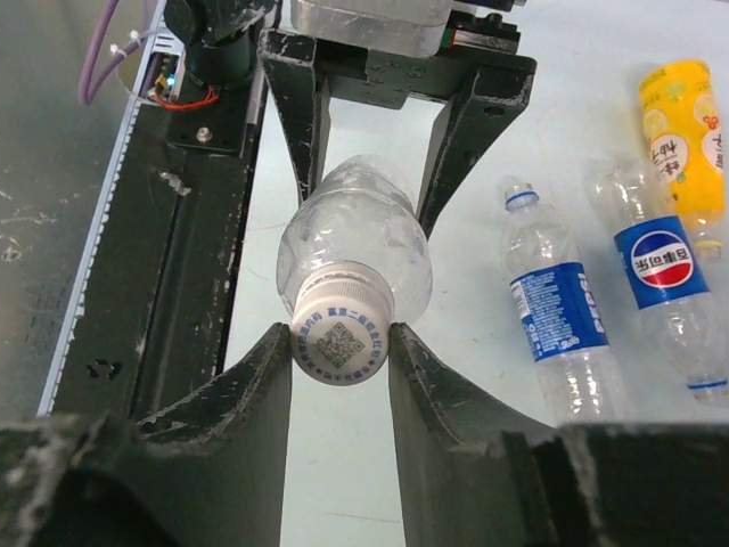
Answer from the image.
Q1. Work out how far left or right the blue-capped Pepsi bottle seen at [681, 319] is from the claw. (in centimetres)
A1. Right: 30.6 centimeters

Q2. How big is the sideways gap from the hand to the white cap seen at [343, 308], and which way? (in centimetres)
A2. Right: 0.1 centimeters

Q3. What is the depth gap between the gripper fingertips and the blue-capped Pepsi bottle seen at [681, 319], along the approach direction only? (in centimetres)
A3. Approximately 16.4 centimeters

